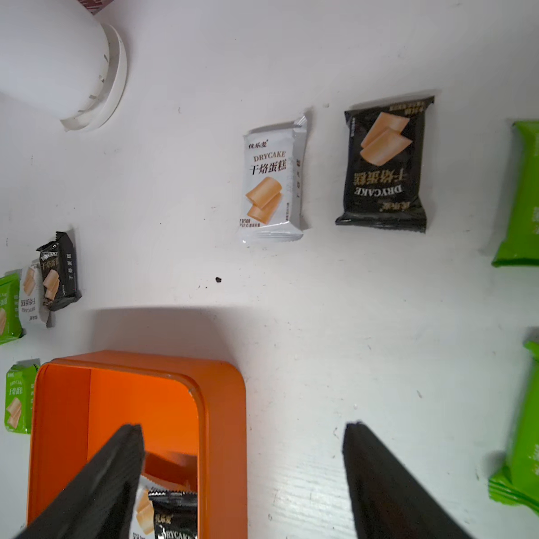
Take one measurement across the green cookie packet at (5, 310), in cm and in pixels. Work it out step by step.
Real size ≈ 8.0 cm
Edge pixels: (4, 277), (7, 342)
Apparent size = sqrt((7 - 4)^2 + (342 - 277)^2) = 65 px
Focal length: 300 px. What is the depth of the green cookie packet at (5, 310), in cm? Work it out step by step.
Distance = focal length * real size / apparent size = 300 * 8.0 / 65 = 36.9 cm
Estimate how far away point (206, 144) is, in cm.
27.7
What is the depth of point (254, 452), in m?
0.23
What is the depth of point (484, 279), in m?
0.17
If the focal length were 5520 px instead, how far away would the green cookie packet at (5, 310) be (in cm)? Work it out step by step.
Distance = focal length * real size / apparent size = 5520 * 8.0 / 65 = 679.4 cm
